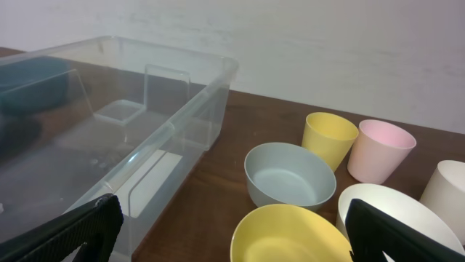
Looking through the wrist camera, the vertical separation between the gripper's forward line and the yellow bowl at (283,233) is 14.4 cm down.
Distance from the fingertips to the yellow cup at (336,129): 32.9 cm.
Distance from the claw tips to the pink cup at (393,138) is estimated at 36.2 cm.
The yellow bowl at (283,233) lies ahead of the gripper tips, along the gripper axis, by 12.0 cm.
Along the tool axis, the pale grey bowl at (291,178) sits beyond the tool tip by 22.3 cm.
In the photo, the pale grey bowl at (291,178) is found to the right of the gripper.
